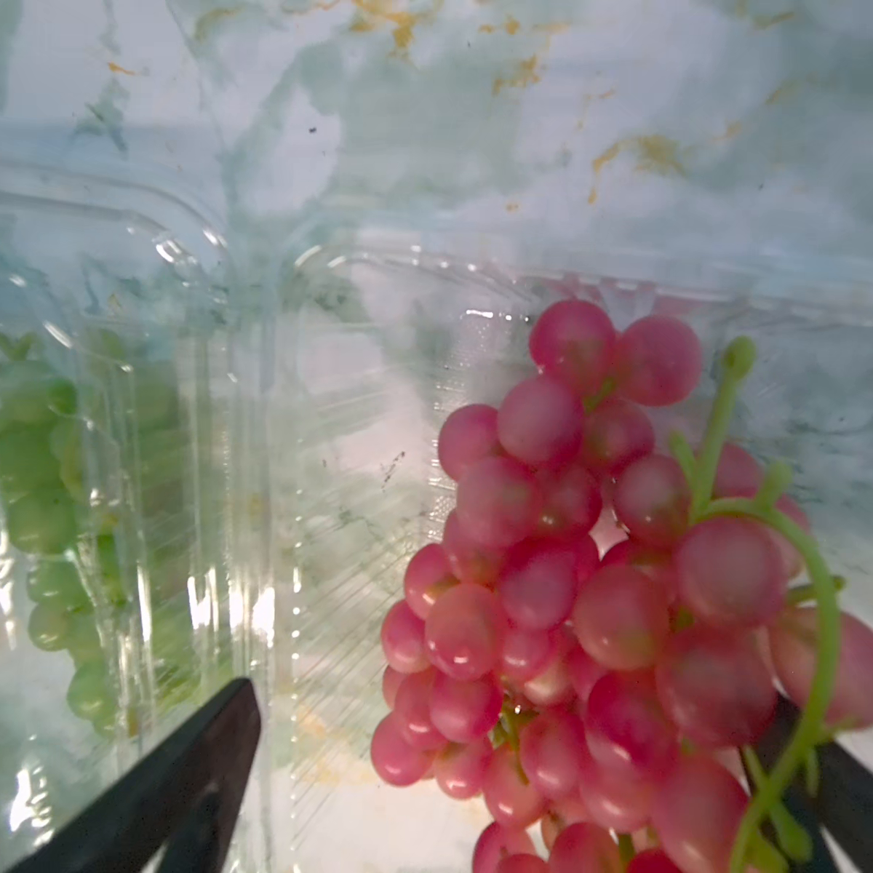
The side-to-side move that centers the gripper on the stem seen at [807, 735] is 4.9 cm right.
